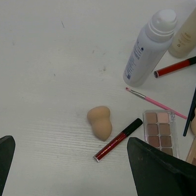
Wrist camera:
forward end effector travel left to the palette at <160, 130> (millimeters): 113
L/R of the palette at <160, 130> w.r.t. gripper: right
